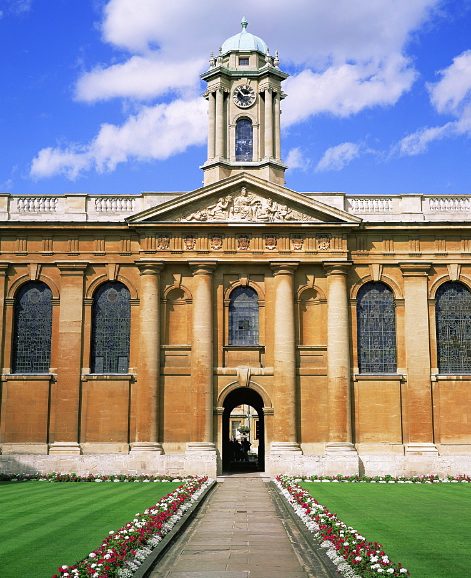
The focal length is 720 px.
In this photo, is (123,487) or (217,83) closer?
(123,487)

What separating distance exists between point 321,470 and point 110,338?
1136 centimetres

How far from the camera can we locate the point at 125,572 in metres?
12.5

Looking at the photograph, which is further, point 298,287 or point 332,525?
point 298,287

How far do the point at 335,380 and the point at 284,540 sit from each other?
16.6 meters

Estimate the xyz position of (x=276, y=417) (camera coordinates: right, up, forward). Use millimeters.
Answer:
(1837, -5777, 32561)

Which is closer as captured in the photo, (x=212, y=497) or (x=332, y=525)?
(x=332, y=525)

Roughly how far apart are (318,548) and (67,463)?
64.7ft

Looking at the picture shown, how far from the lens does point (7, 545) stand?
14.9 meters

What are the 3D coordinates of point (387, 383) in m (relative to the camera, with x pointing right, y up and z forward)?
(6.99, -4.36, 33.33)

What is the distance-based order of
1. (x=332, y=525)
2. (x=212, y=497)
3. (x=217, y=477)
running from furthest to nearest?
1. (x=217, y=477)
2. (x=212, y=497)
3. (x=332, y=525)

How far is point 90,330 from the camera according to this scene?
1330 inches

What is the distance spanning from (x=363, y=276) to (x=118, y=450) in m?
13.9

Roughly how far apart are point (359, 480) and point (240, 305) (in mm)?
9534

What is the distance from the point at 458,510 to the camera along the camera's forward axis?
21.0 metres

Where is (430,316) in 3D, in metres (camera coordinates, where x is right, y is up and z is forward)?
(9.14, -1.29, 33.93)

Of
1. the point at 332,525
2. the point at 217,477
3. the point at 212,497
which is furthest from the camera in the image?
the point at 217,477

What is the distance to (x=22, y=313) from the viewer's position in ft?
112

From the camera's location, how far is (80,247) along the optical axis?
1358 inches

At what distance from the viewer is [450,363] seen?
111 ft

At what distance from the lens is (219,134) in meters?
36.8

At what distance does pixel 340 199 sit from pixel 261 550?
73.5 feet

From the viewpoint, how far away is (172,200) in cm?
3376
